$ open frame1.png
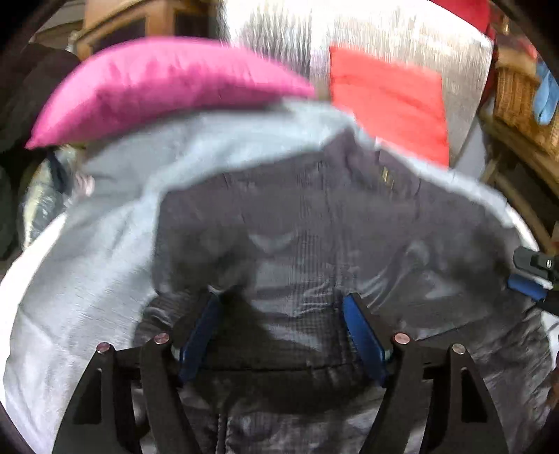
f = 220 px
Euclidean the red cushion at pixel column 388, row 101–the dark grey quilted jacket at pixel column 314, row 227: 59 cm
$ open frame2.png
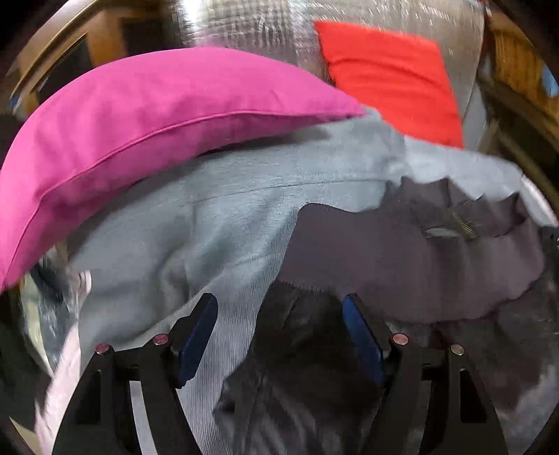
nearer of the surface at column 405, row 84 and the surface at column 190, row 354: the surface at column 190, row 354
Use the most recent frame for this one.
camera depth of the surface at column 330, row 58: 38 cm
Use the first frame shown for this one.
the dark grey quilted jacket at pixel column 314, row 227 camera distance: 18 cm
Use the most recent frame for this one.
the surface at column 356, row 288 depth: 14 cm
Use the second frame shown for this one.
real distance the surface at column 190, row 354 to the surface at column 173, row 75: 17 cm
